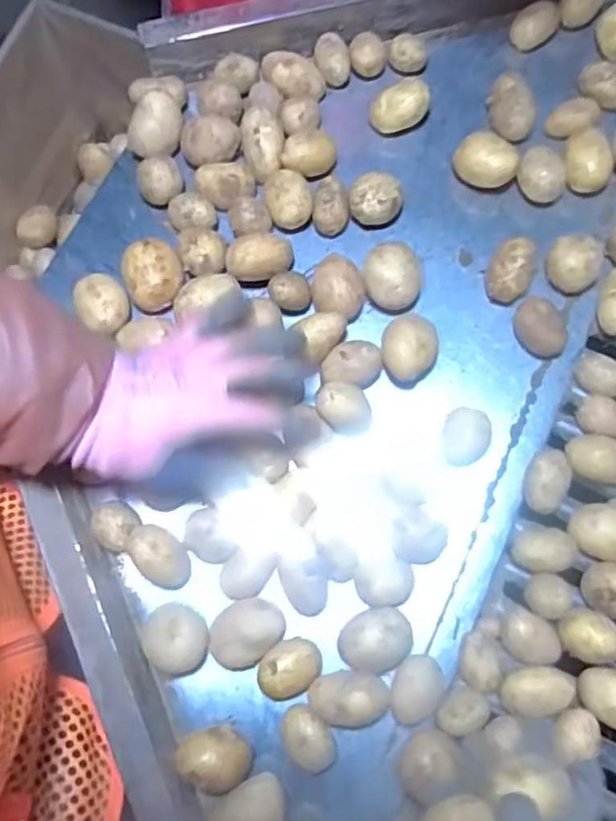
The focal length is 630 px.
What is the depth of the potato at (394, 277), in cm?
51.8
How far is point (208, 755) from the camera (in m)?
0.40
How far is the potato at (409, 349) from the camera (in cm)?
50.2
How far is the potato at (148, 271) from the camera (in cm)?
50.7
